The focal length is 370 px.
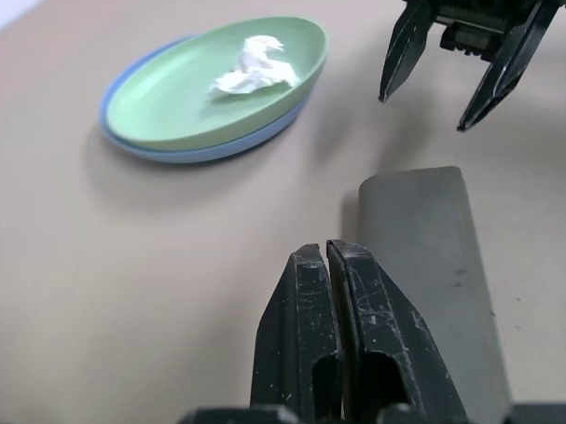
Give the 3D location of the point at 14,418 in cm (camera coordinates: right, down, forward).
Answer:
(-13.0, 10.1, 17.7)

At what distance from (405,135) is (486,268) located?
0.11 metres

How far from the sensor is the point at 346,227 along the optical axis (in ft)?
0.70

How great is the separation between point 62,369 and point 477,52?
28.2 cm

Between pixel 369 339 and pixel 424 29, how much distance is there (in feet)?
0.68

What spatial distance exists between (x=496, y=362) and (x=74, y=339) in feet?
0.67

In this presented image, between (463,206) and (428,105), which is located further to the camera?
(428,105)

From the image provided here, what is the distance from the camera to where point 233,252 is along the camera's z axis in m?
0.22

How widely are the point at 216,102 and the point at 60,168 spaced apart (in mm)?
136

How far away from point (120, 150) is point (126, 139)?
0.093ft

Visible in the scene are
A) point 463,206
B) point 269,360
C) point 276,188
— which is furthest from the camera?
point 276,188

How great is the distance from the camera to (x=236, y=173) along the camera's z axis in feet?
0.84

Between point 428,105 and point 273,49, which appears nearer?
point 428,105

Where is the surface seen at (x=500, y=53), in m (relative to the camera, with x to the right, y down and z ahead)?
(0.102, -0.075, 0.169)

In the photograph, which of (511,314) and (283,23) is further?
(283,23)

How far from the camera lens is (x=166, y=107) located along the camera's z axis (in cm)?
31.4

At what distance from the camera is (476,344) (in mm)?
145

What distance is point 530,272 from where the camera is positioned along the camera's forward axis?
183mm

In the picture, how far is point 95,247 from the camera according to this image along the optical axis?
0.23 metres

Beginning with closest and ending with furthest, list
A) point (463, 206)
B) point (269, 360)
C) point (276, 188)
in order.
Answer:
point (269, 360), point (463, 206), point (276, 188)

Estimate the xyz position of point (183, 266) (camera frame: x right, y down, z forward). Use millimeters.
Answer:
(-58, 32, 215)

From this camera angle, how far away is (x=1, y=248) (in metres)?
0.25

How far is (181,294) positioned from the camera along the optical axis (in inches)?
8.04
